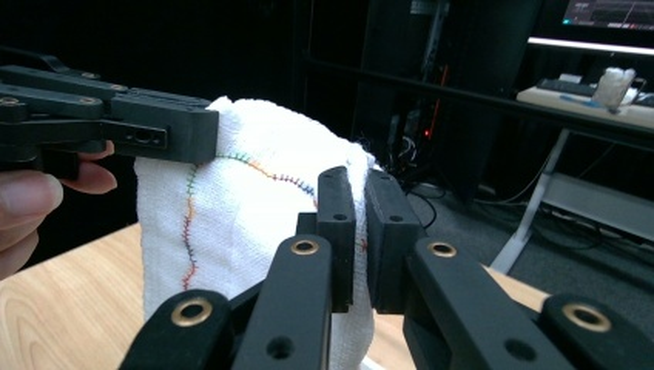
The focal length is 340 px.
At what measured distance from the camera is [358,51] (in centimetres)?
149.3

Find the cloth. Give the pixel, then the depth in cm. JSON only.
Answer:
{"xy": [247, 208], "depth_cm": 13.4}

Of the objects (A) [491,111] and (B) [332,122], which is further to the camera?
(B) [332,122]

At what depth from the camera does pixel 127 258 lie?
0.478 meters

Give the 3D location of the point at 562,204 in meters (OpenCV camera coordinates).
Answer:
(1.030, 0.080, 1.446)

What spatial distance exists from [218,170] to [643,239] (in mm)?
2145

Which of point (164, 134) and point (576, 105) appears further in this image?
point (576, 105)

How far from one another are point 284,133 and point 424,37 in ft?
6.655

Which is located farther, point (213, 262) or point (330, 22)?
point (330, 22)

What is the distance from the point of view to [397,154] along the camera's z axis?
1909 mm

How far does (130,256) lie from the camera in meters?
0.480

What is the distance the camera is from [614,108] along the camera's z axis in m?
0.953

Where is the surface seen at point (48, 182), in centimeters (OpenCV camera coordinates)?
(-10.0, -0.1, 12.0)

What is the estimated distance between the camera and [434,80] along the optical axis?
1.960 metres

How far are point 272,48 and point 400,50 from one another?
0.595 metres

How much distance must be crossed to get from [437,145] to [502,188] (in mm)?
457

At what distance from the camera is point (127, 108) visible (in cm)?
13.7

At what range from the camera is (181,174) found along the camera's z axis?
0.144 meters
